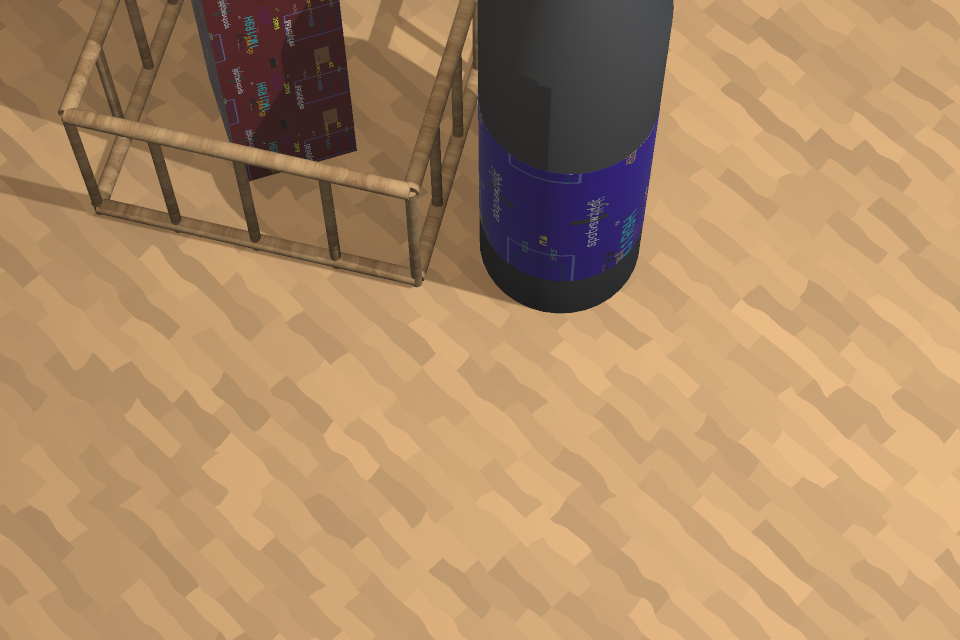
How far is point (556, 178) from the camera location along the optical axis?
3.234 feet

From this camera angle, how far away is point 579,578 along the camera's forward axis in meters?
1.058

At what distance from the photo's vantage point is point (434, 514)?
42.26 inches

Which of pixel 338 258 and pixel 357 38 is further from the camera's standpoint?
pixel 357 38

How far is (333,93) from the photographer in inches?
43.39

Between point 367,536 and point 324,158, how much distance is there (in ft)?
0.732

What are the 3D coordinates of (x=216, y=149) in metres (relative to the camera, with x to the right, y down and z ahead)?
(-0.132, -0.086, 1.042)

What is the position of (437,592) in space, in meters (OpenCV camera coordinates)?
(-0.022, 0.139, 1.056)

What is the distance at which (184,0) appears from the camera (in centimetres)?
120.7

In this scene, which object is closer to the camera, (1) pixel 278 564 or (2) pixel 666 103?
(1) pixel 278 564

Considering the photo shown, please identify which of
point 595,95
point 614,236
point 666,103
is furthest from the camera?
point 666,103

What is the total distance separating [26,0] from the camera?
120.8 cm

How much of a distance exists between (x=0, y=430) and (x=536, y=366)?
0.285 metres

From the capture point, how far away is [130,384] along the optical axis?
1.105m

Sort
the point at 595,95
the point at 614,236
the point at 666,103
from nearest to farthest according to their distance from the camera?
the point at 595,95 → the point at 614,236 → the point at 666,103

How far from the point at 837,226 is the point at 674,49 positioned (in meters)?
0.143

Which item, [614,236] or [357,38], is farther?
[357,38]

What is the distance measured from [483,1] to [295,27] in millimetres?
146

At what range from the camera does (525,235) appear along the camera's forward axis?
1.049m

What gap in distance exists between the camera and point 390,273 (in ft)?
3.679

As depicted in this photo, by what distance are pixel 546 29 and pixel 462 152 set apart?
0.893 feet

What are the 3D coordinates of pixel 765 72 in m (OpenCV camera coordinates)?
(0.163, -0.141, 1.185)

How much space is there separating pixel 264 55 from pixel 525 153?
0.160 m
